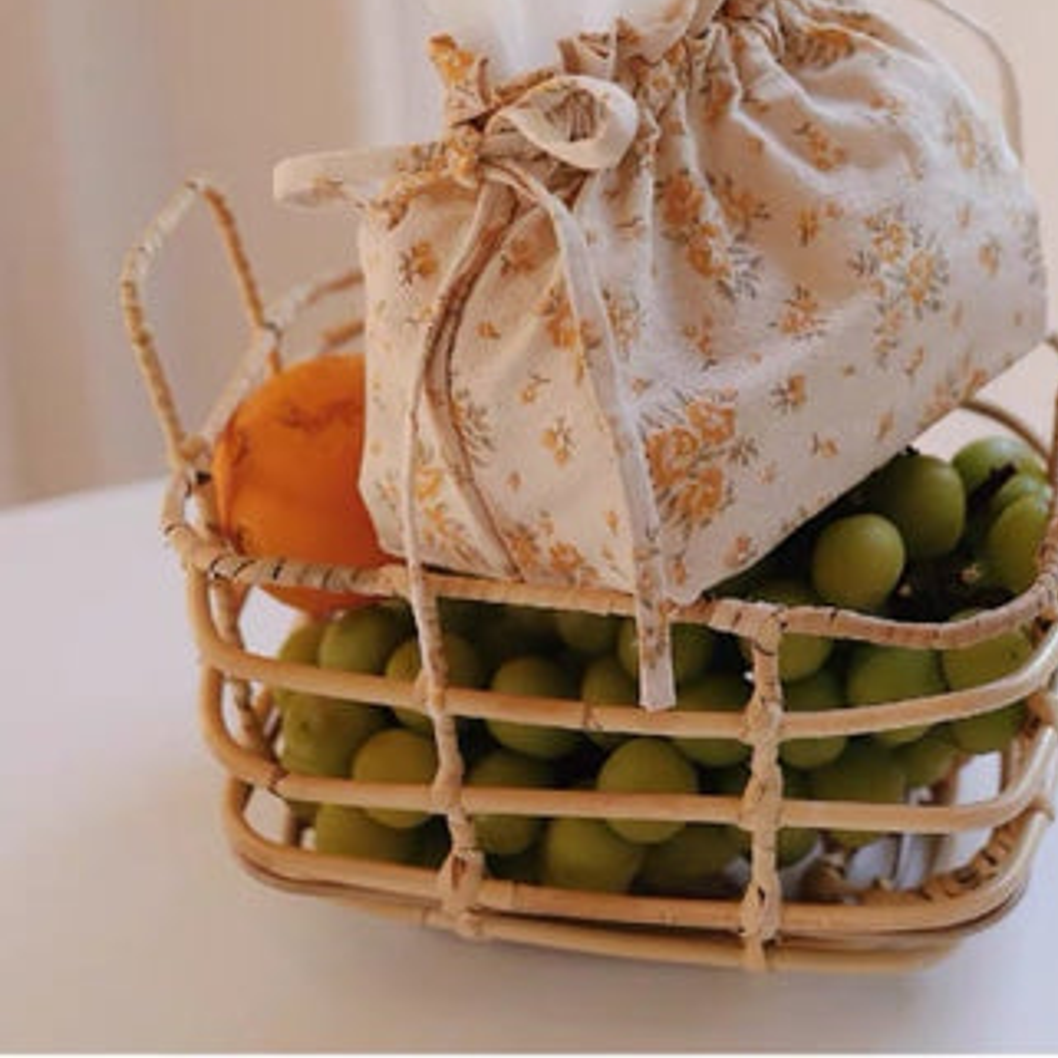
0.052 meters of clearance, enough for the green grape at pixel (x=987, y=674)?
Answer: yes
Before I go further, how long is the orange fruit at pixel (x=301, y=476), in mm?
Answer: 72 millimeters
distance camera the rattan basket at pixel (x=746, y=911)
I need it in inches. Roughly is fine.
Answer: 46 inches
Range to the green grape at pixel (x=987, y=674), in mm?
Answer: 1179 millimeters
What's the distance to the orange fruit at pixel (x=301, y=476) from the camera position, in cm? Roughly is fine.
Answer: 122 centimeters
